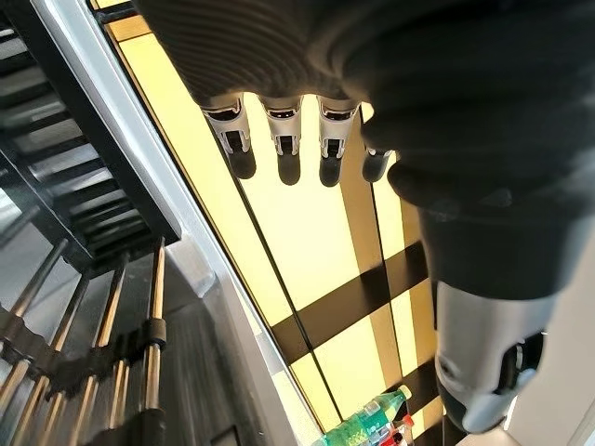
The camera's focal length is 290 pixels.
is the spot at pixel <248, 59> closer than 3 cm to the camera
No
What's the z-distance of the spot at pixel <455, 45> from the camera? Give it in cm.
5.0 cm
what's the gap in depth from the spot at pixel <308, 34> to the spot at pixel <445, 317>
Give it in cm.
2.7 cm
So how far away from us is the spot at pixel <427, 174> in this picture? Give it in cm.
6.7 cm
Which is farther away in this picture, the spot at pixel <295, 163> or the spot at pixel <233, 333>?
The spot at pixel <233, 333>
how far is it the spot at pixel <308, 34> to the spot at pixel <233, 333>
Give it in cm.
32.1 cm
